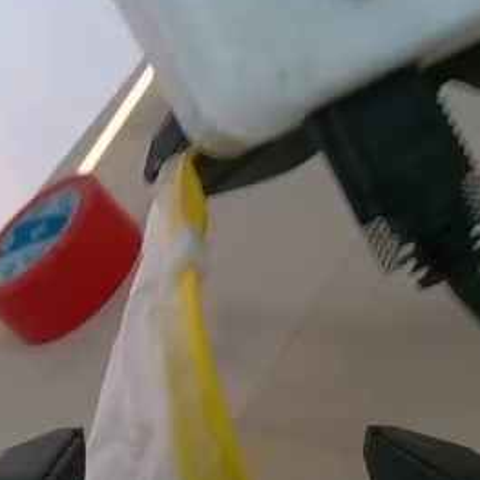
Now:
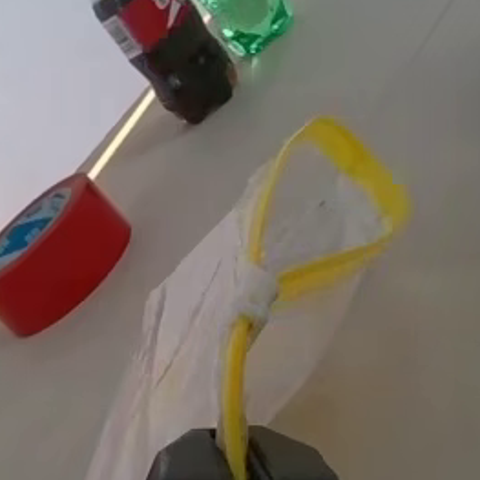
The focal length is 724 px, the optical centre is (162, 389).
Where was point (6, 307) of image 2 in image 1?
[13, 314]
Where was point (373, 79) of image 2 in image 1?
hidden
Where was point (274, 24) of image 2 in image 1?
out of view
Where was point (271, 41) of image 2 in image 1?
hidden
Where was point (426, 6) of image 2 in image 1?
hidden
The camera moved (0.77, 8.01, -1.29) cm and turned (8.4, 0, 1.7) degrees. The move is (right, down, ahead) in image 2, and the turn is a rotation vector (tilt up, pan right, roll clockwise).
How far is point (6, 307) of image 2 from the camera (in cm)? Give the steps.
Same point in image 1: (13, 314)
Lens distortion: small
Corrected for the turn = (13, 314) rotated by (-8.4, 0, -1.7) degrees = (13, 425)
Shift in y = 425 - 307 = 118 px
Pixels from centre = 425 - 389 = 36 px
Depth = (focal length * move down - pixels from centre * move ahead) / shift = (724 * 8.01 - 36 * (-1.29)) / 118 = (5799.24 - (-46.44)) / 118 = 5845.68 / 118 = 49.5 cm
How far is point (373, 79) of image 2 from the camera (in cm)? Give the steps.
Same point in image 1: hidden, so can't triangulate
Estimated depth: about 39.2 cm
